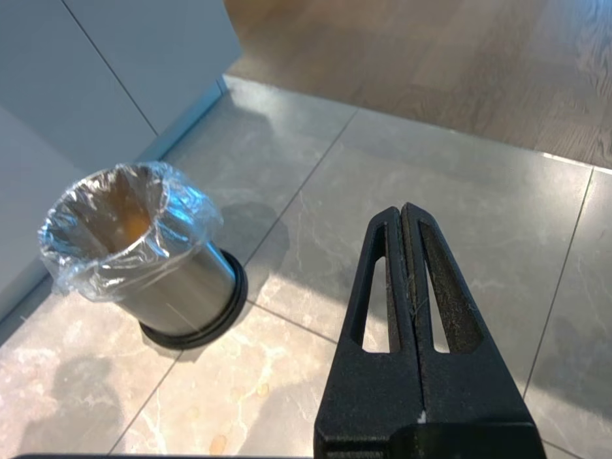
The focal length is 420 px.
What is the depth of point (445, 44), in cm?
121.6
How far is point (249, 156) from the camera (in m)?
1.060
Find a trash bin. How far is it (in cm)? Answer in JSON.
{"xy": [132, 224], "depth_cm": 72.7}
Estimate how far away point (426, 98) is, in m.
1.099
